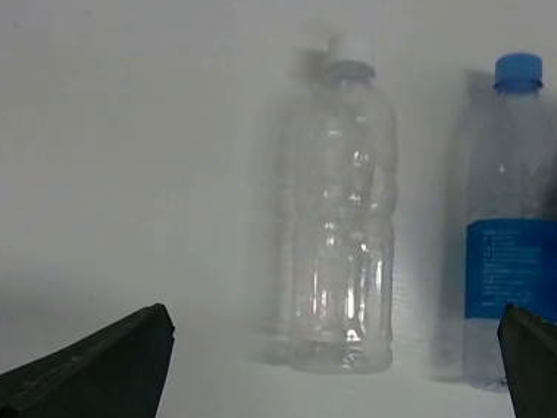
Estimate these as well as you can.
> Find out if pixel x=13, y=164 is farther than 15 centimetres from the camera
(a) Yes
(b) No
a
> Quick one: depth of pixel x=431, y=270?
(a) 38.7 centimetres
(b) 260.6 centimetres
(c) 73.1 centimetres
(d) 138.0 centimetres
a
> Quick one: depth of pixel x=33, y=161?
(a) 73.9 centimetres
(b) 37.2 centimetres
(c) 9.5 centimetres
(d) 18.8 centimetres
b
